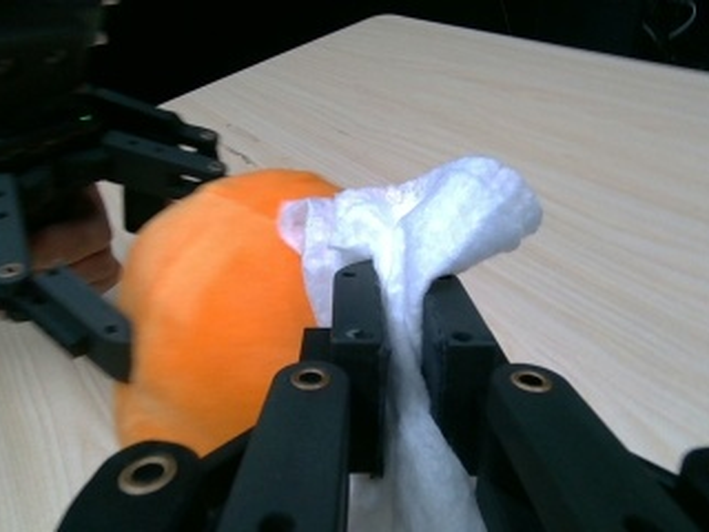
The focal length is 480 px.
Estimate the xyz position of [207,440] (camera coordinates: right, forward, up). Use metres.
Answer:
(-0.033, 0.108, -0.039)

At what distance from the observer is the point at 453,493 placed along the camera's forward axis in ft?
0.252

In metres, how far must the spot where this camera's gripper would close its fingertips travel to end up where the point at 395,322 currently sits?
0.021

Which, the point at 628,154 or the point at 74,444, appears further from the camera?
the point at 628,154

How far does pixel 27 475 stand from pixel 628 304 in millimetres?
301

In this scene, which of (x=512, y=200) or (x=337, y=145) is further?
(x=337, y=145)

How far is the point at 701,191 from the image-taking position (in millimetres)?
303

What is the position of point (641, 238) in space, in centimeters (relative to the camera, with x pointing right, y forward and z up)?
(16.5, 28.0, 1.6)

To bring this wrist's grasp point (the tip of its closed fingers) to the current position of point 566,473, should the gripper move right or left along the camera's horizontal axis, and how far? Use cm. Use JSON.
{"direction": "right", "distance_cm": 1.6}

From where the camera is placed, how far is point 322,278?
109mm

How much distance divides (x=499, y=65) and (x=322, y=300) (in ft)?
1.489

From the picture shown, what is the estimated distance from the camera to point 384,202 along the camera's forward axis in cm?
11.2

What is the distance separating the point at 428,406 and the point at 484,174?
5.0 centimetres

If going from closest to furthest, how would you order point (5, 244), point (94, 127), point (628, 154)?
point (5, 244), point (94, 127), point (628, 154)

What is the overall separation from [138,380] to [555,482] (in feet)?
0.350

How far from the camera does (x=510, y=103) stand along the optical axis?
0.420 m

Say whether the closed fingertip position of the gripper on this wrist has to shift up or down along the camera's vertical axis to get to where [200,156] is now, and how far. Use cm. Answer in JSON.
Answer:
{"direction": "up", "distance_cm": 5.2}

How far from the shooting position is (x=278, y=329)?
10.7 cm

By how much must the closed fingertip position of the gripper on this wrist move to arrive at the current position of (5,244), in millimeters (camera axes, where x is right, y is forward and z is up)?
(-112, 31, 13)

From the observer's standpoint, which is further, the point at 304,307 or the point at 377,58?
the point at 377,58

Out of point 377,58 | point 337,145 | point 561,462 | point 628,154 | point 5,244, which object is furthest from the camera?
point 377,58

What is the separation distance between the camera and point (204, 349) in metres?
0.105

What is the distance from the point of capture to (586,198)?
1.027 feet

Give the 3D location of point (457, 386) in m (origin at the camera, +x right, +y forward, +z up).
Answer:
(0.016, 0.077, -0.019)

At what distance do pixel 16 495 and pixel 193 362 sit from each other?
0.177 metres

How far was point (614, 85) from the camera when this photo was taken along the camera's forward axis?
0.419m
